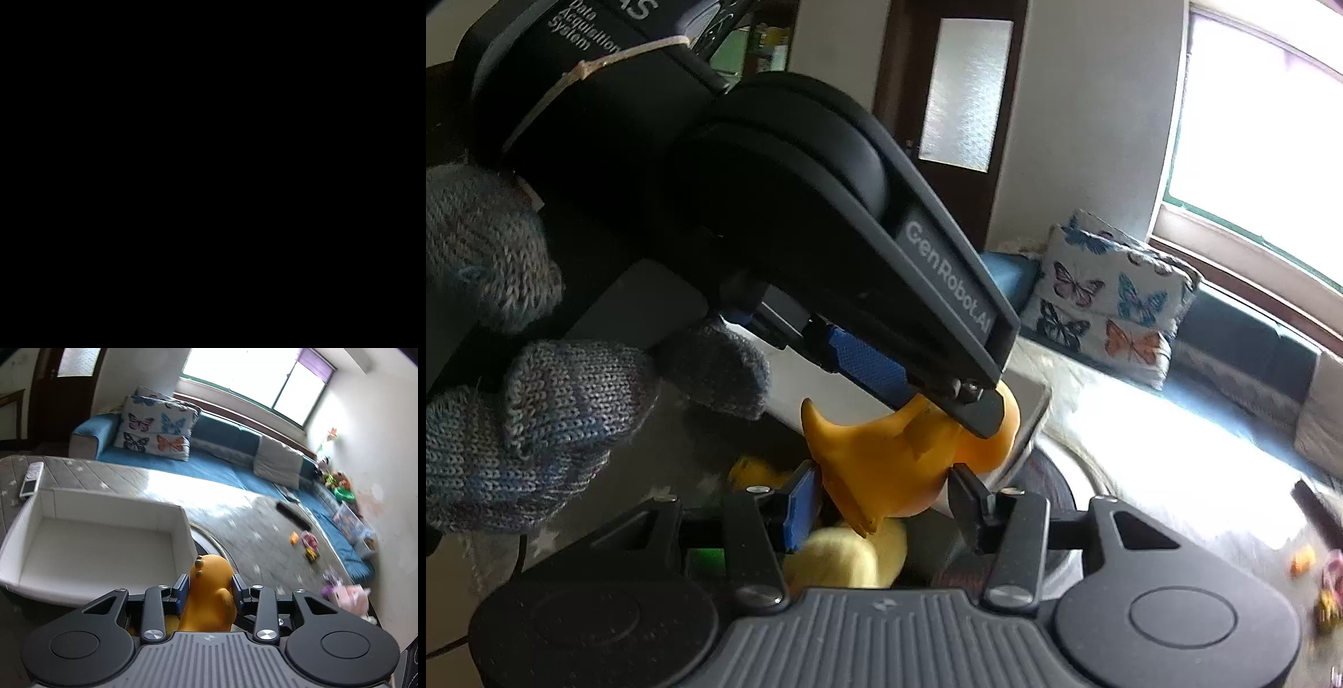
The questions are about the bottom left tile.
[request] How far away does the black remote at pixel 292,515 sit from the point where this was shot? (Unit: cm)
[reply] Looks like 66.2 centimetres.
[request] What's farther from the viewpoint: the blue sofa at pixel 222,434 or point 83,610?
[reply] That would be the blue sofa at pixel 222,434.
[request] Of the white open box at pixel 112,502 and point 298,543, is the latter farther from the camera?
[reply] yes
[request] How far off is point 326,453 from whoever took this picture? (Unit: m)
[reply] About 2.159 metres.
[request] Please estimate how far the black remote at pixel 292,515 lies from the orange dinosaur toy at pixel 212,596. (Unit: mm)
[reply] 621 millimetres
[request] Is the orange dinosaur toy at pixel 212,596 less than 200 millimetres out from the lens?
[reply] yes
